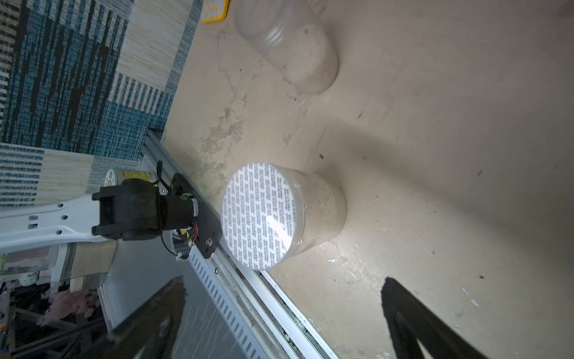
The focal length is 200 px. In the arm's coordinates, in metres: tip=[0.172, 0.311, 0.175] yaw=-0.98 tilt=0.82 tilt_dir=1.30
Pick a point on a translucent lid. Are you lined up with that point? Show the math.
Translucent lid: at (258, 208)
Where the gripper would land if lowered straight down: (367, 242)
Error right in the picture ≈ -0.056 m
Error up in the picture ≈ 0.035 m
Picture right, in the arm's axes = (cos(yaw), sin(yaw)) = (cos(-0.98), sin(-0.98)) = (0.557, -0.830)
Picture up, in the arm's axes = (-sin(yaw), cos(yaw)) = (0.830, 0.557)
Move = error right × picture right + error up × picture up = -0.056 × (0.557, -0.830) + 0.035 × (0.830, 0.557) = (-0.002, 0.066) m
Target = tip + move = (0.172, 0.311) + (-0.002, 0.066) = (0.170, 0.377) m
Length of the move = √((-0.002)² + 0.066²) = 0.066 m
Lined up (within 0.02 m)? 0.066 ≥ 0.02, so no
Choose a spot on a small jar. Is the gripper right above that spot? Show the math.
Small jar: at (279, 26)
Where the gripper would land if lowered straight down: (367, 242)
Error right in the picture ≈ -0.037 m
Error up in the picture ≈ 0.183 m
Picture right, in the arm's axes = (cos(yaw), sin(yaw)) = (cos(-0.98), sin(-0.98)) = (0.557, -0.830)
Picture up, in the arm's axes = (-sin(yaw), cos(yaw)) = (0.830, 0.557)
Move = error right × picture right + error up × picture up = -0.037 × (0.557, -0.830) + 0.183 × (0.830, 0.557) = (0.131, 0.133) m
Target = tip + move = (0.172, 0.311) + (0.131, 0.133) = (0.303, 0.444) m
Length of the move = √(0.131² + 0.133²) = 0.187 m
Lined up (within 0.02 m)? 0.187 ≥ 0.02, so no
